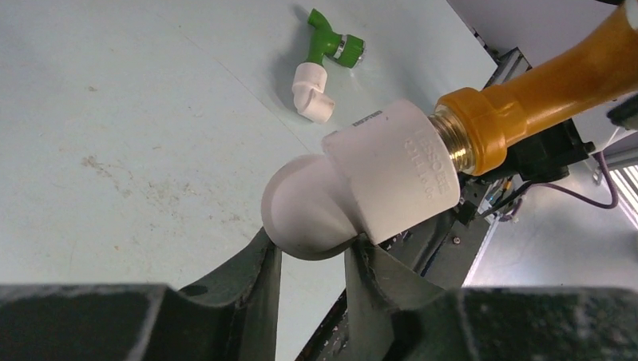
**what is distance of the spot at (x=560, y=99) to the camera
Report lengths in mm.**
99 mm

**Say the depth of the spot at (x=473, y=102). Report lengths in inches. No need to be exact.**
4 in

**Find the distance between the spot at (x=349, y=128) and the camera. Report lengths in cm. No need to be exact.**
11 cm

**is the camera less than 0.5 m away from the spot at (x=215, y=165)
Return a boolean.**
true

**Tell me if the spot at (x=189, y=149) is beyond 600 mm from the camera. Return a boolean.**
false

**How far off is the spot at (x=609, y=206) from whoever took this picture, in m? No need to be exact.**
0.67 m

